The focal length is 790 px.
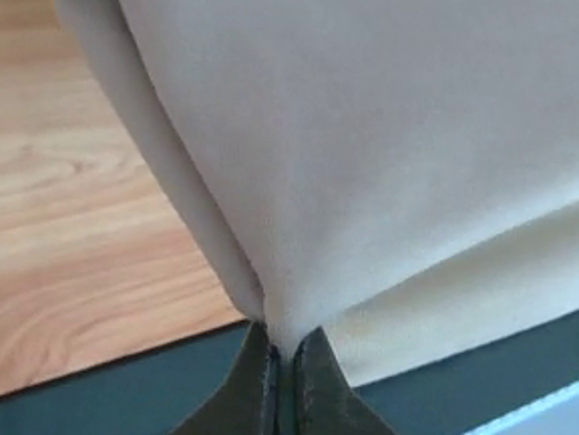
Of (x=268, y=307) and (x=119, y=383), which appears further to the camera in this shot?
(x=119, y=383)

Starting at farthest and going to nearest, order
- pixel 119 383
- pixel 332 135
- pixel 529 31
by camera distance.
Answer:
pixel 119 383 → pixel 529 31 → pixel 332 135

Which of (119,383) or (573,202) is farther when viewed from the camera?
(119,383)

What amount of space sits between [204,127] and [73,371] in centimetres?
16.2

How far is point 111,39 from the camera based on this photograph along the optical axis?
0.698 ft

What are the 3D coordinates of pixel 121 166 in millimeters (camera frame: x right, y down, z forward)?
(-57, -17, 267)

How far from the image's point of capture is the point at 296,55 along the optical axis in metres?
0.189

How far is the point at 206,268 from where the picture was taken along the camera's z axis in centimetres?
30.3

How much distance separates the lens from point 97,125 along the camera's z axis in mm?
257

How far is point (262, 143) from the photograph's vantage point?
0.162 m

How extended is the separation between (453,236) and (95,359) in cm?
17.7

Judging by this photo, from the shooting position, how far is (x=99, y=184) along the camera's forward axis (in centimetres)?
26.6

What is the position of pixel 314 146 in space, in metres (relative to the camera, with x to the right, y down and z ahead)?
(0.005, -0.015, 0.165)

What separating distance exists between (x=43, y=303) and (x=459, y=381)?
0.755ft

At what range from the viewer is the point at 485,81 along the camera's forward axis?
19.7cm

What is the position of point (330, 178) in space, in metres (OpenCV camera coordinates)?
(0.008, -0.008, 0.159)

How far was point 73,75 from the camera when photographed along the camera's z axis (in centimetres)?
24.6

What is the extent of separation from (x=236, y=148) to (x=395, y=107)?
43 millimetres

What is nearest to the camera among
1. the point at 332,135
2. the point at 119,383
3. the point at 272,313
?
the point at 272,313

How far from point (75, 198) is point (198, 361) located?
0.091 metres

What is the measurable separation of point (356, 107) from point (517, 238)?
48 millimetres

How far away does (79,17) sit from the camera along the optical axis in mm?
217
